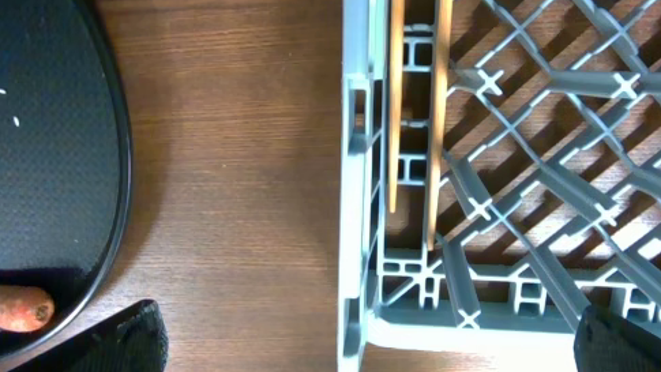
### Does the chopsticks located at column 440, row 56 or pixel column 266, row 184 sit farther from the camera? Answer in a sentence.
Looking at the chopsticks located at column 440, row 56 and pixel column 266, row 184, the one further back is pixel column 266, row 184.

